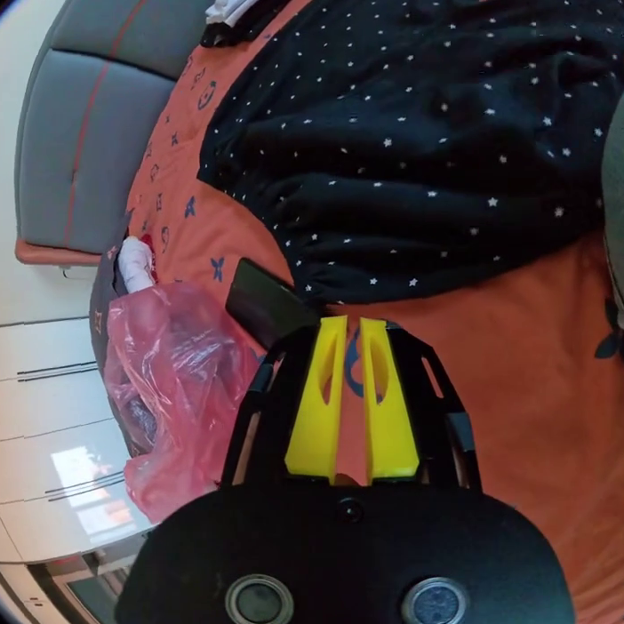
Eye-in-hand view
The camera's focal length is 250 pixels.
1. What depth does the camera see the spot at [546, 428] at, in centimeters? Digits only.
11.3
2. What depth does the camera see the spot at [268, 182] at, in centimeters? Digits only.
24.3
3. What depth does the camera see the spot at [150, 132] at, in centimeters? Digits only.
64.5
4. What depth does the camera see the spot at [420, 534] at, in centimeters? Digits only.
3.7
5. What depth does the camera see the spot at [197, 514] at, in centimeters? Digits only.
4.5
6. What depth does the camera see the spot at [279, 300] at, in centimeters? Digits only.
26.4
